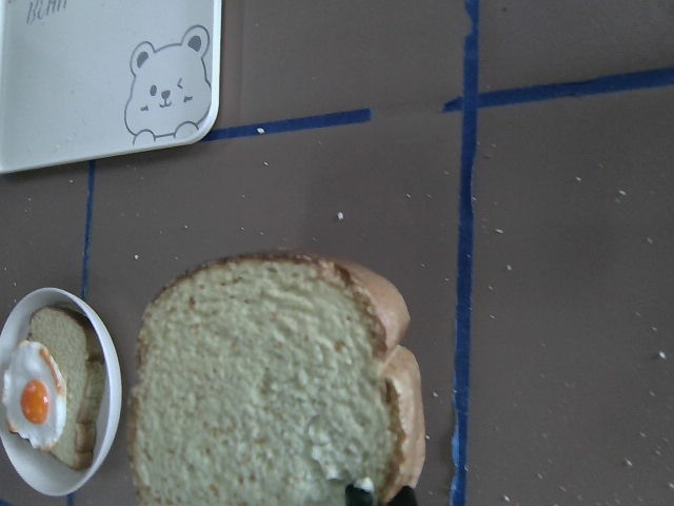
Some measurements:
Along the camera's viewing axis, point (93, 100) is 52 centimeters out.
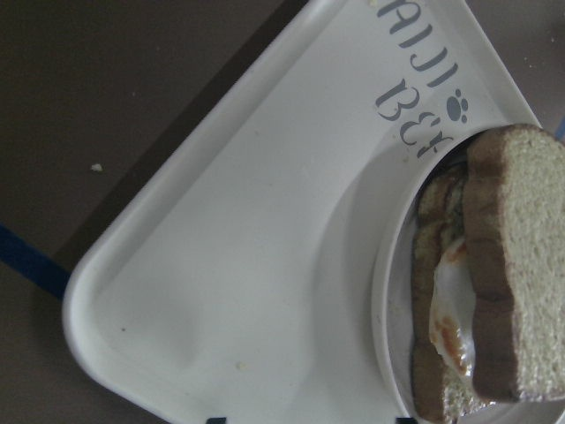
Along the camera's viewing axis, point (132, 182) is 17 centimeters out.
